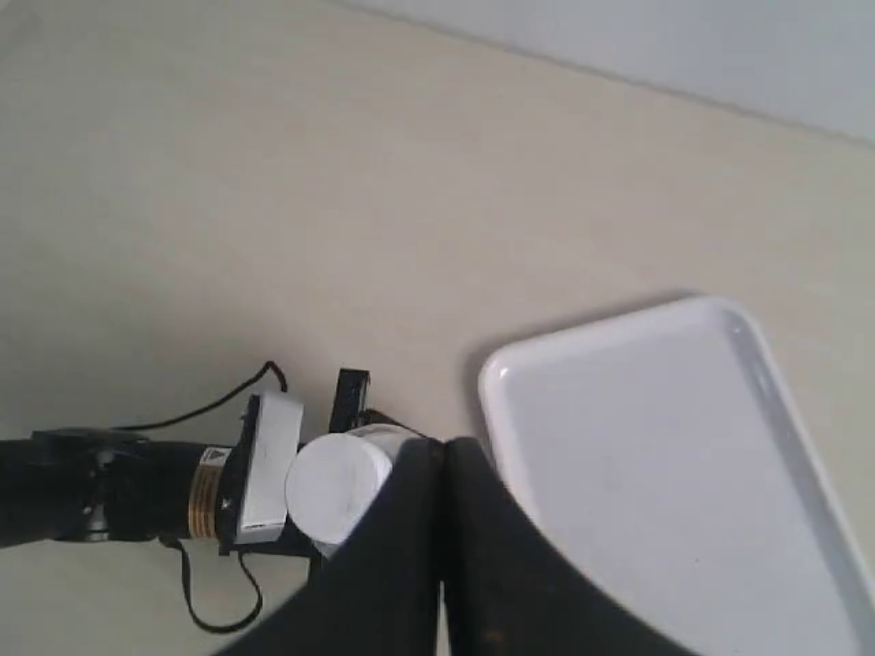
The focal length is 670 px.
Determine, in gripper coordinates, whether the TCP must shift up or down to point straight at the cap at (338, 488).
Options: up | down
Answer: down
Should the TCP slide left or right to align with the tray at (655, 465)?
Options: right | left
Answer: right
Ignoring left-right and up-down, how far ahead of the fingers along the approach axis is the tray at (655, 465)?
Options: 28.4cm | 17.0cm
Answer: 28.4cm
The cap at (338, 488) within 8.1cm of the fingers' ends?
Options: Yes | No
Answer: No
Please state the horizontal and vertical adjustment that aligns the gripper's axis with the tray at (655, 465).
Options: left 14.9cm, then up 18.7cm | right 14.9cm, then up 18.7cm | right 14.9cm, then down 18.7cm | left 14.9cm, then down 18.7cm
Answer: right 14.9cm, then down 18.7cm
